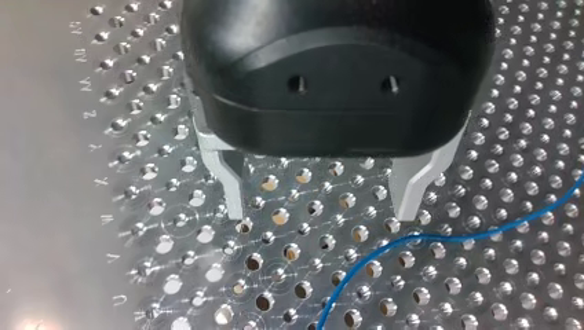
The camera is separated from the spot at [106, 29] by 24.6 centimeters.
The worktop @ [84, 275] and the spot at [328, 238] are 11.9 centimeters apart.
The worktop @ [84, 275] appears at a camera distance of 19.4 centimeters.
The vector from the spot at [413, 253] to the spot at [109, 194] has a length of 16.2 centimeters.
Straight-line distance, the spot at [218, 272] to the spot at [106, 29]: 15.8 centimeters.
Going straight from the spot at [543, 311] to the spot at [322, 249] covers 12.7 centimeters.
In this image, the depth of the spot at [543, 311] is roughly 23.0 centimeters.
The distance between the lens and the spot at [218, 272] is 20.5 centimeters.
